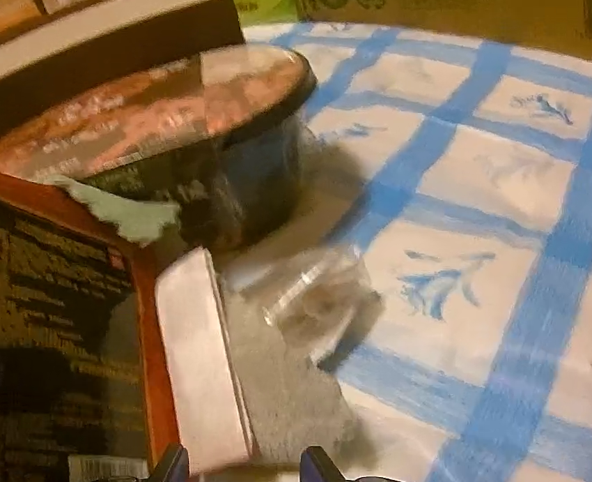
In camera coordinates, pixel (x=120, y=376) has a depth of 182 mm.
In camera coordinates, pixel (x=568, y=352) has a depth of 201 mm.
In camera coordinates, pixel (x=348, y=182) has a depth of 328 mm.
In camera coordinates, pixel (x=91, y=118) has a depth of 280 mm.
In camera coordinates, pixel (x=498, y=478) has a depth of 169 mm.
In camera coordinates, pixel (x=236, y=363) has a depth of 192 mm.
